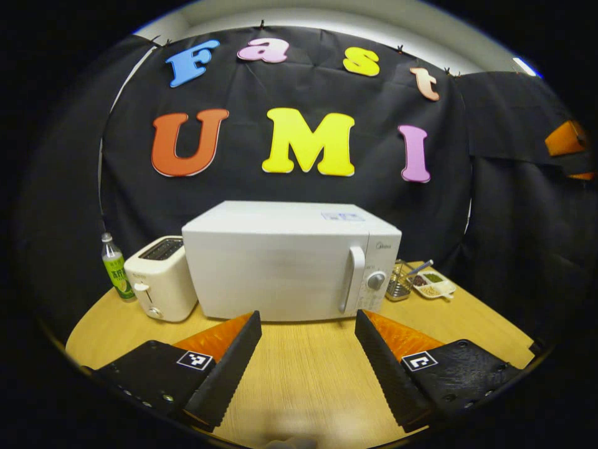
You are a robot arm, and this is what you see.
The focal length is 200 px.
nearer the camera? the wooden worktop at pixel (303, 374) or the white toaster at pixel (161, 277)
the wooden worktop
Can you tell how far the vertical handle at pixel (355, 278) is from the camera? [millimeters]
328 millimeters
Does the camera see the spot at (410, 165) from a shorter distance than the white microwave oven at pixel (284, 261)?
no
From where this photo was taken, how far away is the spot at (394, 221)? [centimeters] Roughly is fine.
76 centimeters
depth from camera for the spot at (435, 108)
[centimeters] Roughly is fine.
64 centimeters
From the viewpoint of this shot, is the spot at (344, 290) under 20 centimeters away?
no
